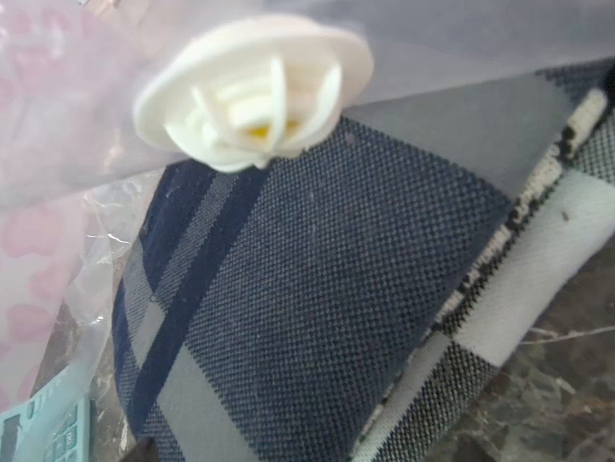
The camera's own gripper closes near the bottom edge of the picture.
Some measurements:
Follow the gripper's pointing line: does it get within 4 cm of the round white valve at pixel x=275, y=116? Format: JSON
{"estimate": false}

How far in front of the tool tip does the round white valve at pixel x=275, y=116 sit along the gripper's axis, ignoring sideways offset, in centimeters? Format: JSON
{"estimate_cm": 3}

